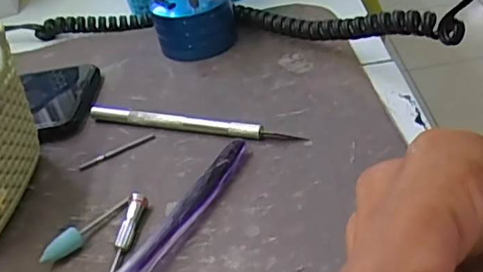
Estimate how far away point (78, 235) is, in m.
0.257
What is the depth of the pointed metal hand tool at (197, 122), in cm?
32.0
